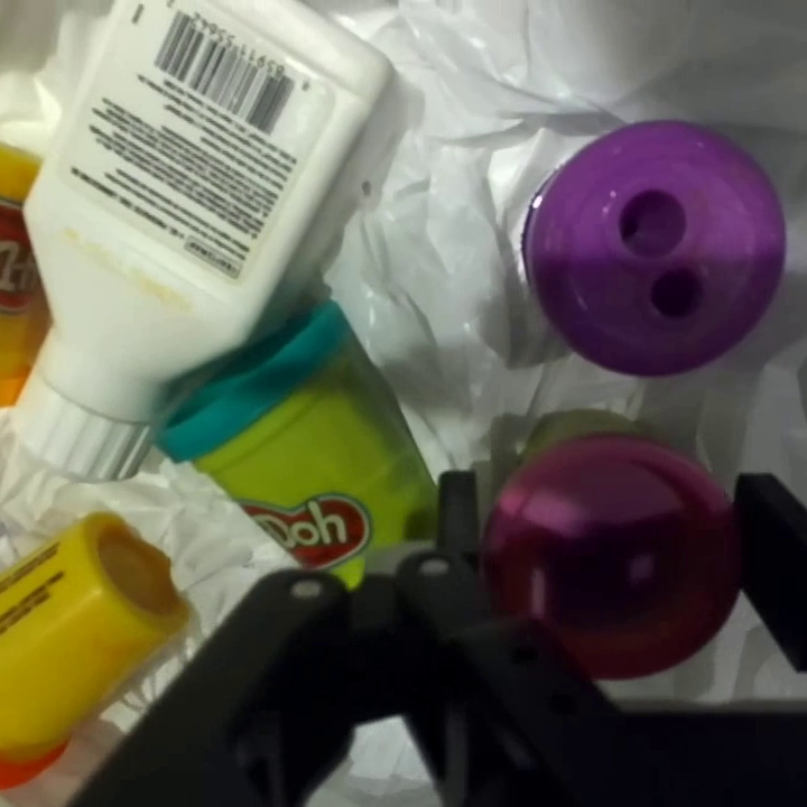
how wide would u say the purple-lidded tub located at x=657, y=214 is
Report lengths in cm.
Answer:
roughly 4.5 cm
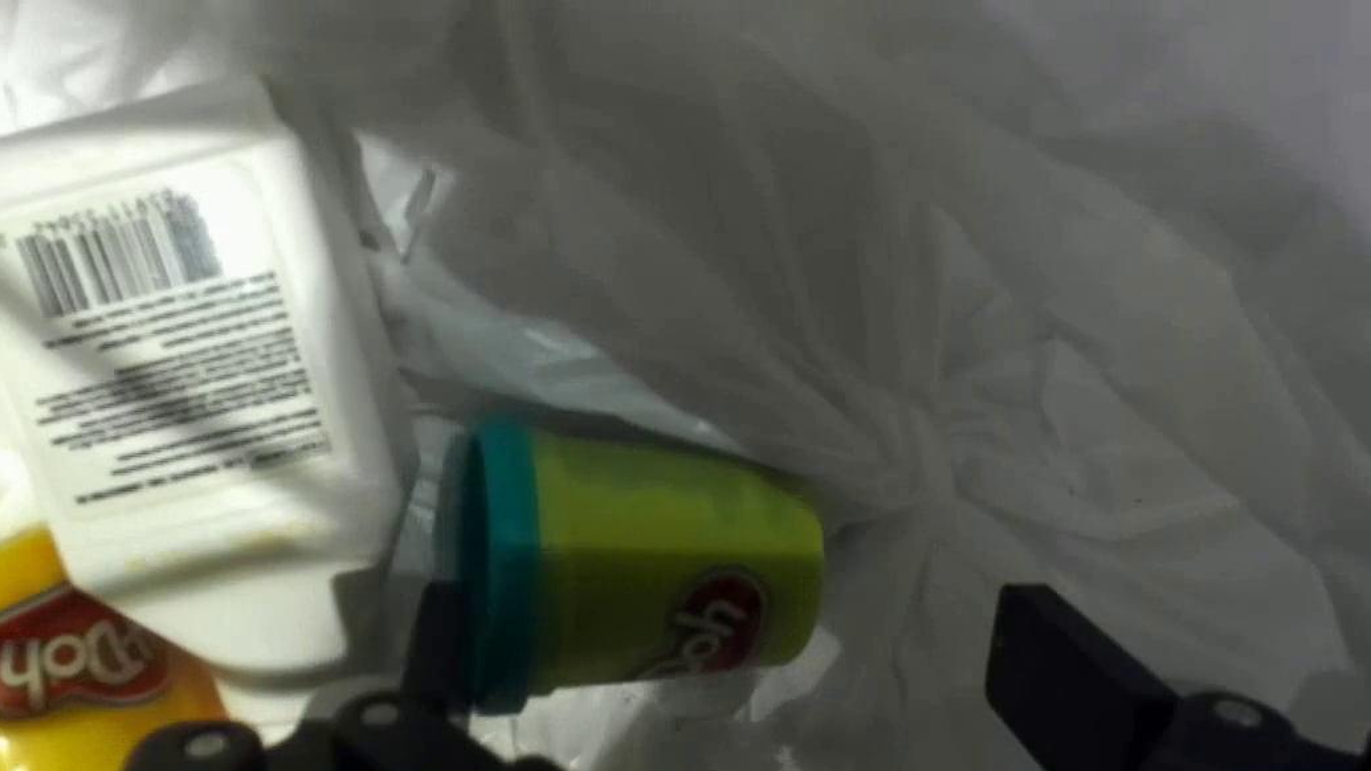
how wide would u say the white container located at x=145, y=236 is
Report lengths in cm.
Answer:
roughly 5.7 cm
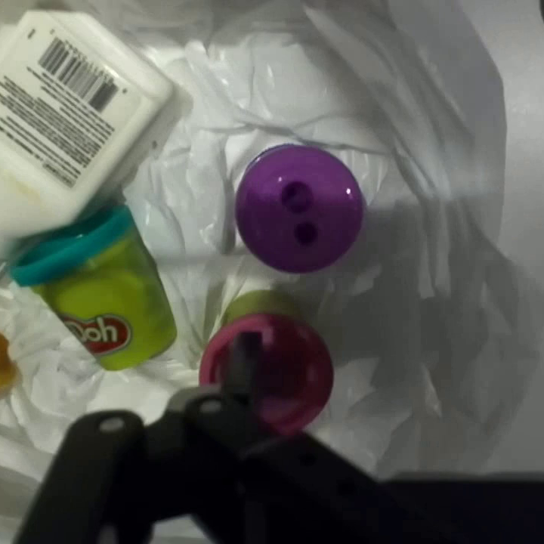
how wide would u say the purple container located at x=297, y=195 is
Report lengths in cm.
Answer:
roughly 4.5 cm
